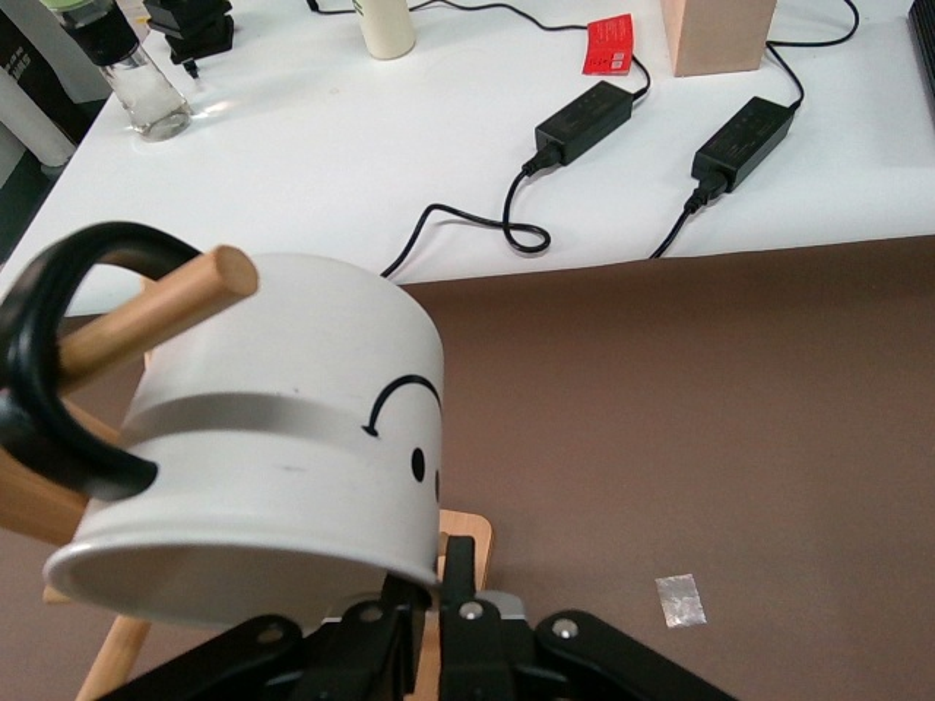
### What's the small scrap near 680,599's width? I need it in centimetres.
2.5

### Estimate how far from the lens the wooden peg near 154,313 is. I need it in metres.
0.099

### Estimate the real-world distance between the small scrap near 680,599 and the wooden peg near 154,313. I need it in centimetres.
35.8

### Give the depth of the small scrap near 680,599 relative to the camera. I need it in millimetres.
357

